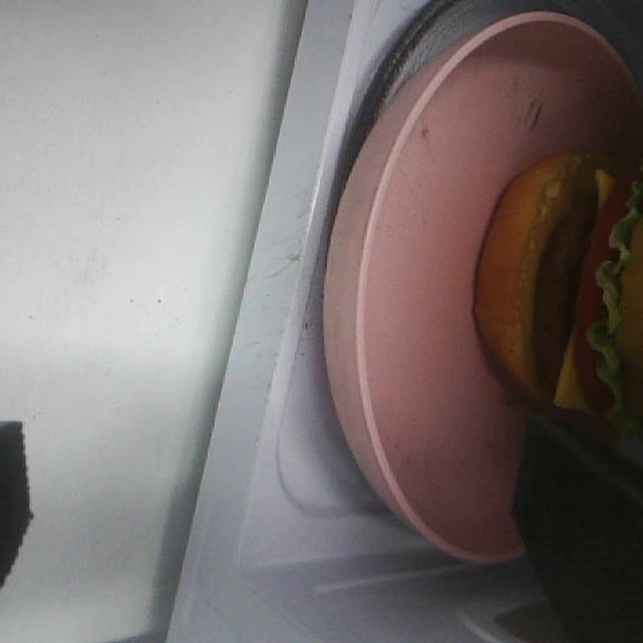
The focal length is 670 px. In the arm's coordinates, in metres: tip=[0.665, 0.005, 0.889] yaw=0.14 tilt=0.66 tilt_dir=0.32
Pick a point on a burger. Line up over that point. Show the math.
Burger: at (595, 303)
Where the gripper would land: (18, 304)
Error right in the image ≈ 0.166 m
Error up in the image ≈ -0.001 m
Image right, in the arm's axes = (cos(yaw), sin(yaw)) = (cos(0.14), sin(0.14)) = (0.990, 0.140)
Image up, in the arm's axes = (-sin(yaw), cos(yaw)) = (-0.140, 0.990)
Move = error right · image right + error up · image up = 0.166 · (0.990, 0.140) + (-0.001) · (-0.140, 0.990) = (0.164, 0.022) m
New position = tip + move = (0.665, 0.005) + (0.164, 0.022) = (0.829, 0.027) m
Distance to move = √(0.164² + 0.022²) = 0.165 m
Lined up before the move (within 0.02 m)? 0.165 ≥ 0.02, so no
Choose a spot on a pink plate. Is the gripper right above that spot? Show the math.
Pink plate: at (419, 267)
Where the gripper would land: (18, 304)
Error right in the image ≈ 0.142 m
Error up in the image ≈ 0.004 m
Image right, in the arm's axes = (cos(yaw), sin(yaw)) = (cos(0.14), sin(0.14)) = (0.990, 0.140)
Image up, in the arm's axes = (-sin(yaw), cos(yaw)) = (-0.140, 0.990)
Move = error right · image right + error up · image up = 0.142 · (0.990, 0.140) + 0.004 · (-0.140, 0.990) = (0.140, 0.024) m
New position = tip + move = (0.665, 0.005) + (0.140, 0.024) = (0.805, 0.029) m
Distance to move = √(0.140² + 0.024²) = 0.142 m
Lined up (within 0.02 m)? 0.142 ≥ 0.02, so no
